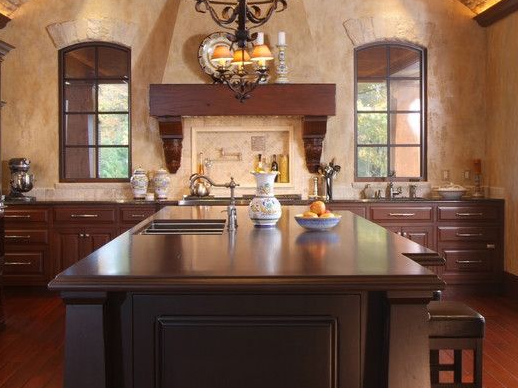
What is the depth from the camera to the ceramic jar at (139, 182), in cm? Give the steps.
Opposite edges: (139, 168), (139, 199)
Physical size across the view ~ 32.5 cm
Apparent size = 199 - 168 = 31 px
Focal length ~ 740 px
Distance = focal length * physical size / apparent size = 740 * 32.5 / 31 = 775.8 cm
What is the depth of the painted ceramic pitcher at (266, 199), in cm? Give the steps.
Opposite edges: (265, 171), (265, 227)
Physical size across the view ~ 31.1 cm
Apparent size = 227 - 171 = 56 px
Distance = focal length * physical size / apparent size = 740 * 31.1 / 56 = 411.0 cm
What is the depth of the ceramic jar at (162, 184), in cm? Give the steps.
Opposite edges: (162, 169), (162, 200)
Physical size across the view ~ 32.5 cm
Apparent size = 200 - 169 = 31 px
Distance = focal length * physical size / apparent size = 740 * 32.5 / 31 = 775.8 cm
